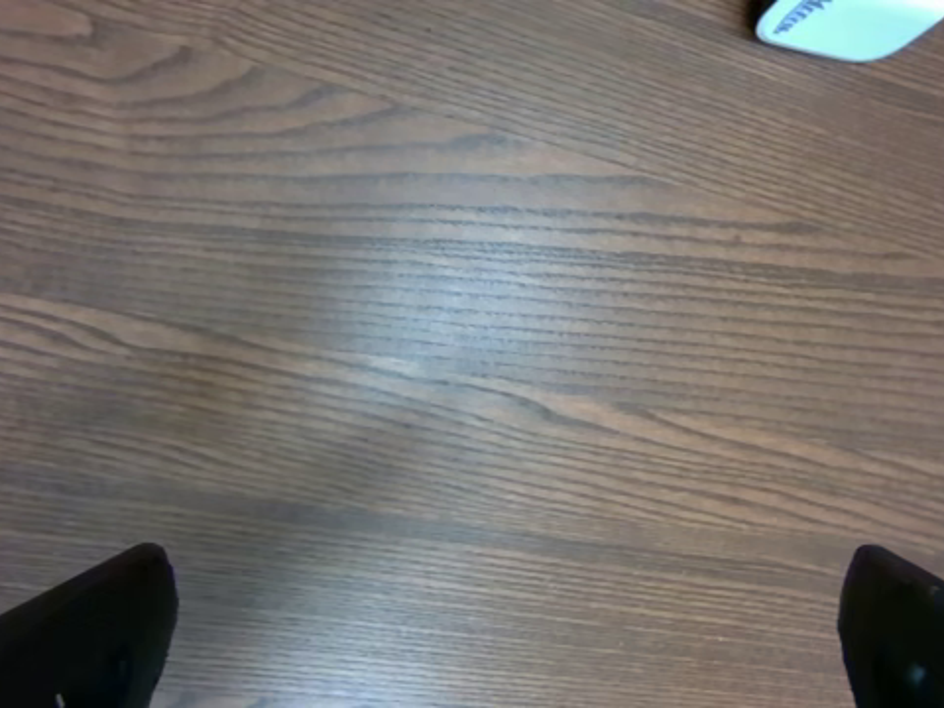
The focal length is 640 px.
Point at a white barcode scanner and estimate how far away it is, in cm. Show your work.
Pixel: (850, 30)
Edges: (758, 31), (923, 31)
Span in pixels = 923 - 758 = 165 px
Real span ≈ 8.2 cm
Distance = focal length × real span / span in pixels = 640 × 8.2 / 165 = 31.8 cm
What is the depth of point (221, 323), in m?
0.285
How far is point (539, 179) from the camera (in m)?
0.321
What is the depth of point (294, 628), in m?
0.294
